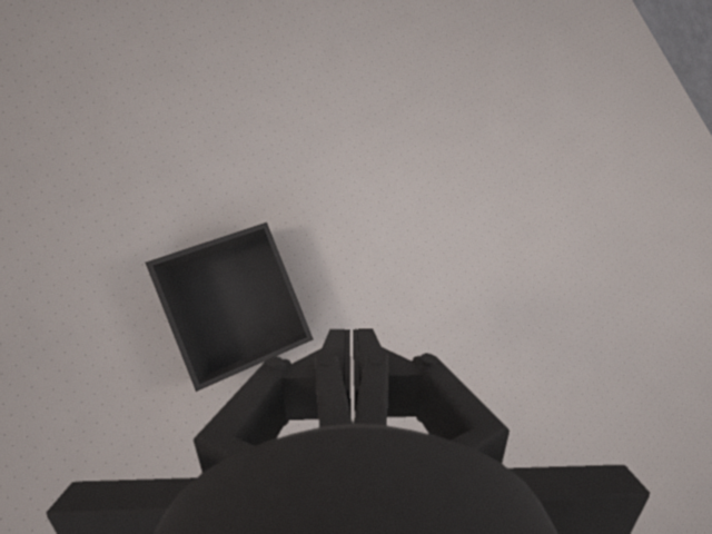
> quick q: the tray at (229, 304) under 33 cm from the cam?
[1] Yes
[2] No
[1]
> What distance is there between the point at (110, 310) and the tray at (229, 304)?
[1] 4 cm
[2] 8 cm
[2]
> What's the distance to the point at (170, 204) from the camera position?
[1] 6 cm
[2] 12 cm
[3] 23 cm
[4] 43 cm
[3]
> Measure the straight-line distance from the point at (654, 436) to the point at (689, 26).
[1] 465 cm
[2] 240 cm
[2]
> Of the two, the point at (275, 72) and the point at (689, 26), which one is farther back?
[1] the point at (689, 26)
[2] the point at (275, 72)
[1]
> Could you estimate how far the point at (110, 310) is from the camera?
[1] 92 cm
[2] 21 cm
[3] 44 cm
[2]
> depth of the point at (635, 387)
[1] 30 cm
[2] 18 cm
[1]
